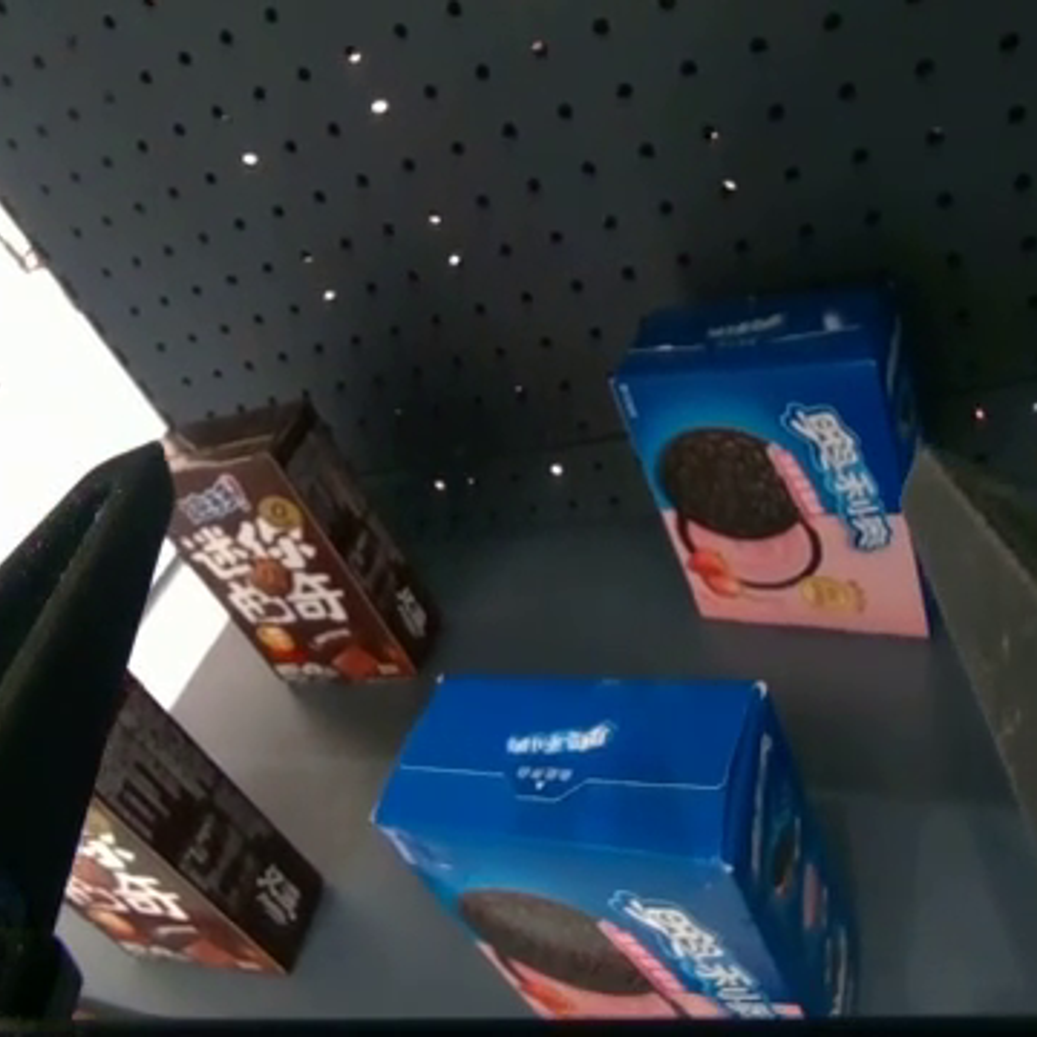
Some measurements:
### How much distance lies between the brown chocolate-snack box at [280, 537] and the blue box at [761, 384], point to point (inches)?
Approx. 9 inches

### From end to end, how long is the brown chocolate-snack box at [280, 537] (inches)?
Approx. 6 inches

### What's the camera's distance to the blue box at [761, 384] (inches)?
Approx. 13 inches

